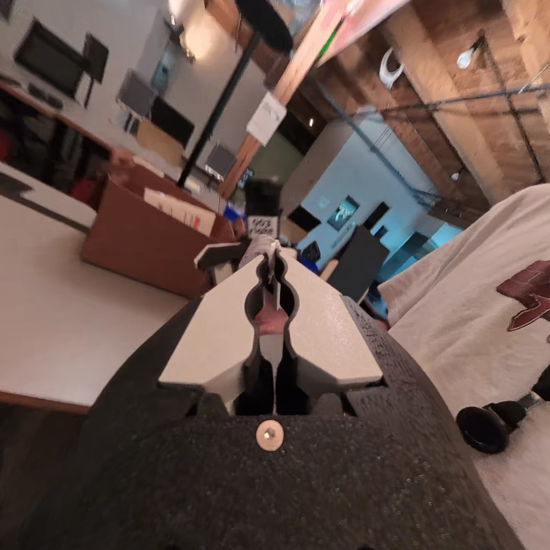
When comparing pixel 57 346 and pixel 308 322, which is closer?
pixel 308 322

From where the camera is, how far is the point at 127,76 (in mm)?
2078

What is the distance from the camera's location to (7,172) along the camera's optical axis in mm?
798

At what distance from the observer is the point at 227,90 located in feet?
4.758

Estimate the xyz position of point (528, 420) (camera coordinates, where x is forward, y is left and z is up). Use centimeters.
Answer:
(21.6, -23.7, -13.6)

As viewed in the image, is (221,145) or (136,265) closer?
(136,265)

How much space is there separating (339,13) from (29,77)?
112.31 inches

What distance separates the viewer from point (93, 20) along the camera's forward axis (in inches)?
132.06

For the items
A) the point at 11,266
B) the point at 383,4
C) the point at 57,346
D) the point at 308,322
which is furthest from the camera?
the point at 383,4

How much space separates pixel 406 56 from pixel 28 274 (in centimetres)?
391.6

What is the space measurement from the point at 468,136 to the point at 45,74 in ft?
16.592

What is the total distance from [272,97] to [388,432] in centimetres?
324.6

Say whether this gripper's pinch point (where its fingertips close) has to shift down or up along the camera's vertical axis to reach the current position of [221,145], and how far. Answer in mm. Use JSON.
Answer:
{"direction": "up", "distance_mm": 1374}

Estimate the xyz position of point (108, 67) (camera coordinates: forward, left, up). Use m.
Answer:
(3.636, 2.629, 3.270)

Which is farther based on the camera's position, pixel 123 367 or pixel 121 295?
pixel 121 295

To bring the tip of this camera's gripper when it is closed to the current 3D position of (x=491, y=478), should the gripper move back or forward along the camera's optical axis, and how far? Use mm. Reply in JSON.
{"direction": "forward", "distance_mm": 63}

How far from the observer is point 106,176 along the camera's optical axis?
649mm

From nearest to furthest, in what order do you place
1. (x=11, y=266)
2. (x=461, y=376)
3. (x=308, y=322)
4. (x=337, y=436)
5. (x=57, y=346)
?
(x=337, y=436)
(x=308, y=322)
(x=461, y=376)
(x=57, y=346)
(x=11, y=266)

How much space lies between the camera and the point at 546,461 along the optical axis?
19.7 cm

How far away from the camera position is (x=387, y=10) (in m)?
1.361

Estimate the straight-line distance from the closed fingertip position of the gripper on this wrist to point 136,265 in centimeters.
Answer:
74.6

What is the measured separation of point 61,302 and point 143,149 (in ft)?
6.994

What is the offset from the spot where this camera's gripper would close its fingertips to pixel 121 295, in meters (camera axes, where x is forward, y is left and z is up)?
(0.549, 0.466, -0.076)

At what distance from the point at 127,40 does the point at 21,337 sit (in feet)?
16.787

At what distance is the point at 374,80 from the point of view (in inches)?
148.70

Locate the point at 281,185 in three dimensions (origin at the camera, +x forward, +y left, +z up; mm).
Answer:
(280, -7, 108)

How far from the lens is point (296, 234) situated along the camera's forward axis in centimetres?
243.9
